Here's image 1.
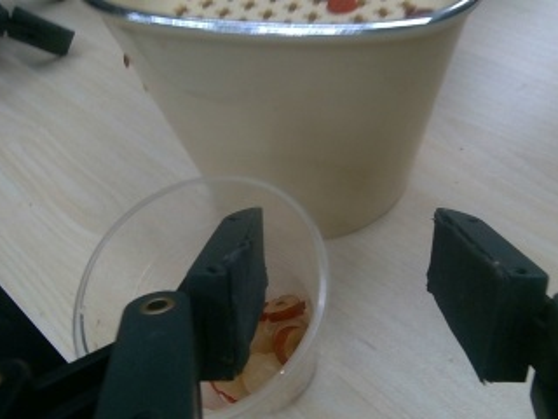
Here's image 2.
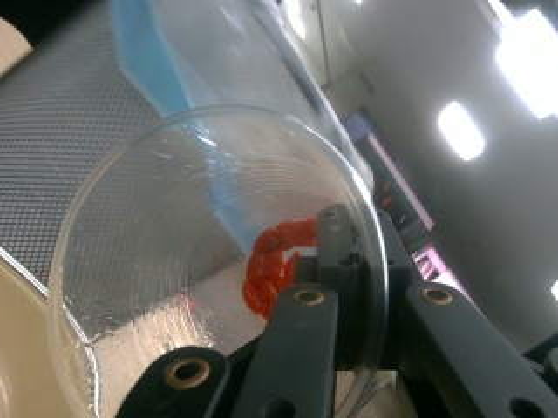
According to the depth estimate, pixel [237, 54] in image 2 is 183mm from the camera.
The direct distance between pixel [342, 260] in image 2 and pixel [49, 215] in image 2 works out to 192mm.
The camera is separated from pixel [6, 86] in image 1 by 329mm.
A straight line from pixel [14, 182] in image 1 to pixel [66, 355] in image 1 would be 134mm long.
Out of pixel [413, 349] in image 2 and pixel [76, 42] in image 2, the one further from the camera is pixel [76, 42] in image 2.
